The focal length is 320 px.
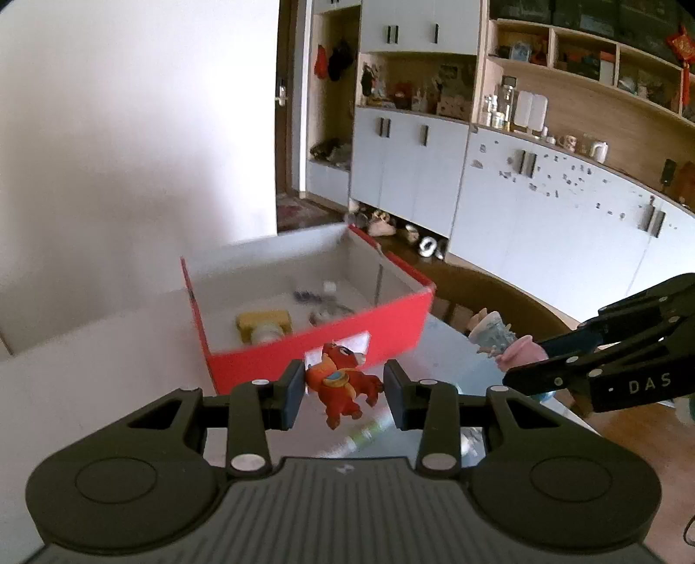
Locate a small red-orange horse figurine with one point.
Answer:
(340,384)

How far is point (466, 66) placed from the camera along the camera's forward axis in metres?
1.797

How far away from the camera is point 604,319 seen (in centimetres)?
15.9

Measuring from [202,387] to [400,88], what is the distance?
102.41 inches

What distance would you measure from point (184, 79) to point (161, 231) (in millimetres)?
550

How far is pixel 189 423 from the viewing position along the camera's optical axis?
2.86 inches

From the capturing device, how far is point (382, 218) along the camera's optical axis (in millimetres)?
2495

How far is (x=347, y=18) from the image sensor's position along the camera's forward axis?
2158mm

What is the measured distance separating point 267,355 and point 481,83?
198.4cm

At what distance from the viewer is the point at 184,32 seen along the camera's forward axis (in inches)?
28.20

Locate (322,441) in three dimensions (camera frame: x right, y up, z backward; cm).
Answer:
(-2.4, -16.4, -32.4)

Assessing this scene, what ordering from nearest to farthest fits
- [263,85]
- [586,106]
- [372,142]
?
1. [263,85]
2. [586,106]
3. [372,142]

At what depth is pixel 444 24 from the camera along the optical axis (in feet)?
4.777

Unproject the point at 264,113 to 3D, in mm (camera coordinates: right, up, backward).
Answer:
(-305, 667, -1091)

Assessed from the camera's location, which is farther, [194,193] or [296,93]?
[296,93]

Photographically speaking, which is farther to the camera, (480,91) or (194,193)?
(480,91)

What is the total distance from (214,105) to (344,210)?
191.4cm

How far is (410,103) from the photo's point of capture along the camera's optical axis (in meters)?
2.222
